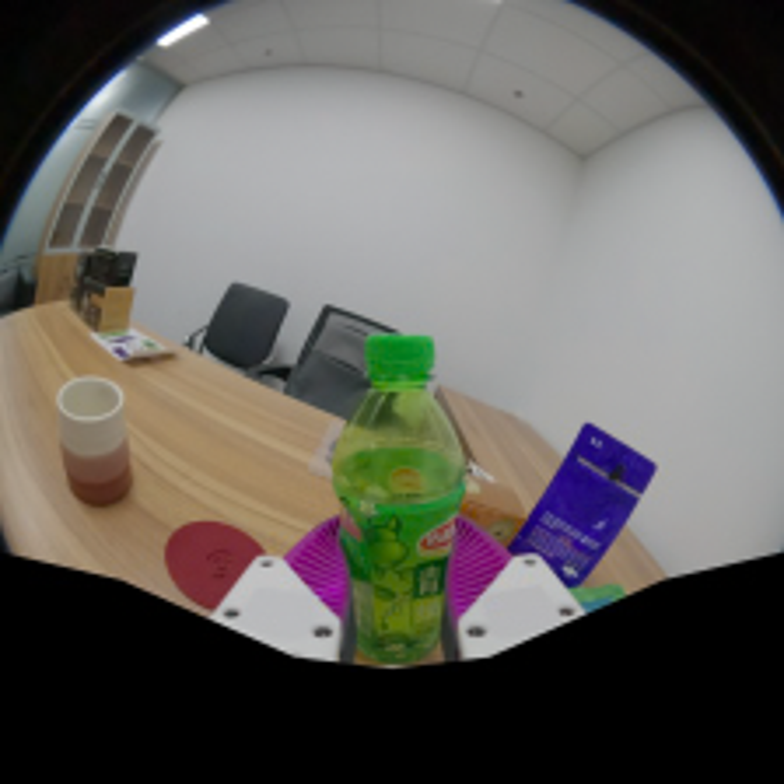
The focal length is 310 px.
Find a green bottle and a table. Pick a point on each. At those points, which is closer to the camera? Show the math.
Green bottle: at (397, 491), depth: about 9.2 cm
Table: at (218, 449), depth: about 30.6 cm
Depths: 9.2 < 30.6
Closer to the camera: green bottle
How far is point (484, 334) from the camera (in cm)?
155.2
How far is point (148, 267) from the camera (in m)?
1.440
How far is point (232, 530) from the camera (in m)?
0.211
